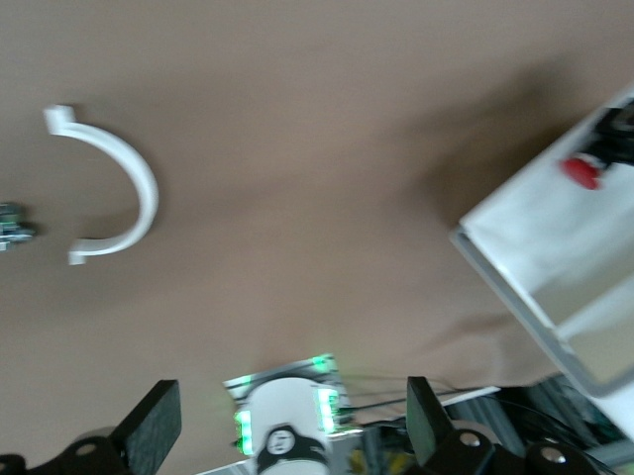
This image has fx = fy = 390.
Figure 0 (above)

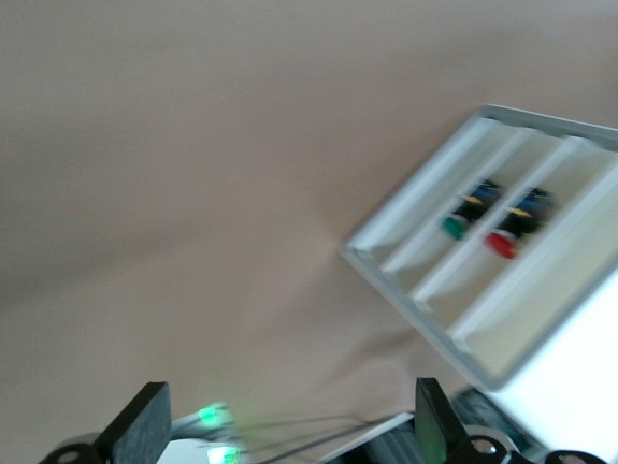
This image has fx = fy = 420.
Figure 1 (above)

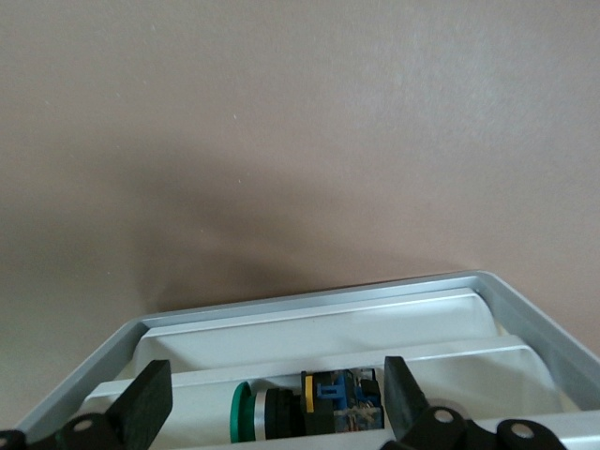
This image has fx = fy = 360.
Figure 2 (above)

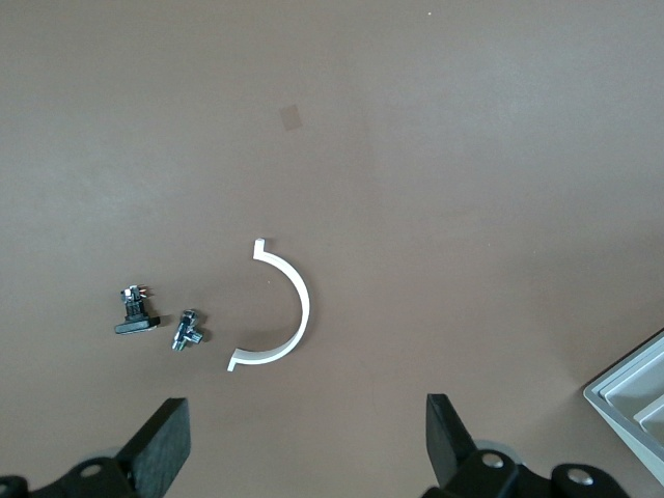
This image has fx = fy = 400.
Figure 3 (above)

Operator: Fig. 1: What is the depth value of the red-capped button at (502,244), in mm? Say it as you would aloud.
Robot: Four hundred thirty-six millimetres.
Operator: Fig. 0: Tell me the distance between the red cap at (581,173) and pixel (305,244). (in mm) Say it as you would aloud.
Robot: Three hundred thirty-eight millimetres.
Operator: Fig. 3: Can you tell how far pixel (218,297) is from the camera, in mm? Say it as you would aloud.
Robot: Five hundred seventy-four millimetres.
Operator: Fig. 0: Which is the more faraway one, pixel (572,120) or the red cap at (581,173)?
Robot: Pixel (572,120).
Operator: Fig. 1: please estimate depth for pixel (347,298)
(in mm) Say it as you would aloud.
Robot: Six hundred twenty-eight millimetres.
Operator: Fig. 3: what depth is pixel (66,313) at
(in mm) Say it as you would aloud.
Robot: Five hundred eighty-seven millimetres.
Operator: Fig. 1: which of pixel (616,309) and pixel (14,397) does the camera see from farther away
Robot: Pixel (14,397).
